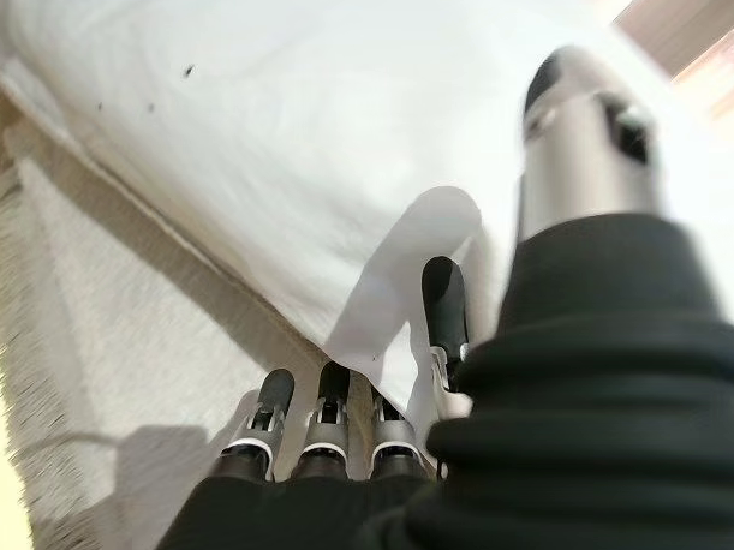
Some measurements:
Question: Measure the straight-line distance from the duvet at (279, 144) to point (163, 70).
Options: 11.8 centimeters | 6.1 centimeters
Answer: 6.1 centimeters

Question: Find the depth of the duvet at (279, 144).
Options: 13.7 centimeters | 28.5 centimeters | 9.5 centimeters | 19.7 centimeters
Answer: 13.7 centimeters

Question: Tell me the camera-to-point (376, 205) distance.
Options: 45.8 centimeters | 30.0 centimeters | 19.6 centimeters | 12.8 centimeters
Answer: 12.8 centimeters

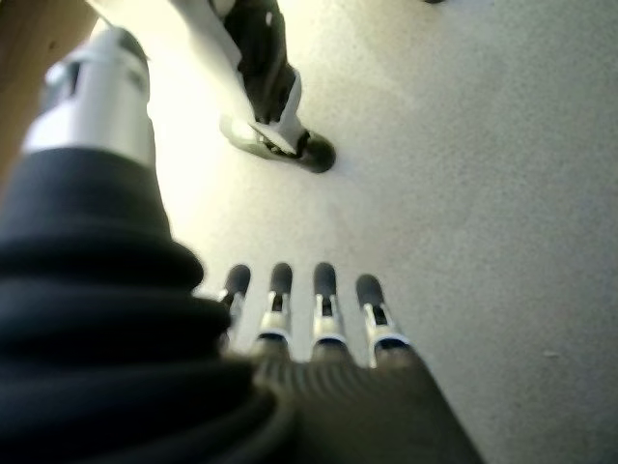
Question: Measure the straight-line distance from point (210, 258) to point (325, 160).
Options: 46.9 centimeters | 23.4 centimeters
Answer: 23.4 centimeters

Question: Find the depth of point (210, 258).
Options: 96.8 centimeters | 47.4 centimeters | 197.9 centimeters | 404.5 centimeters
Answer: 47.4 centimeters

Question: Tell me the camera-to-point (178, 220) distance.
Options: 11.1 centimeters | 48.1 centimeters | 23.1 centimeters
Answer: 48.1 centimeters

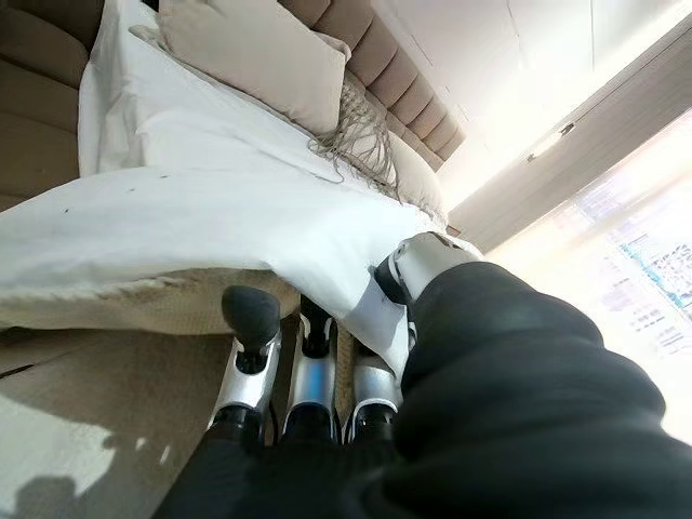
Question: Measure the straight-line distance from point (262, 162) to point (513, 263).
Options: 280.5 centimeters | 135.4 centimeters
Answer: 280.5 centimeters

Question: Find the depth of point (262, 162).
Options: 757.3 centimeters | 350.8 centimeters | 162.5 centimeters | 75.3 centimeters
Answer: 75.3 centimeters

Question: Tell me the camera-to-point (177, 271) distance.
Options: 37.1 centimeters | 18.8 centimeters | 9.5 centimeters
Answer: 9.5 centimeters

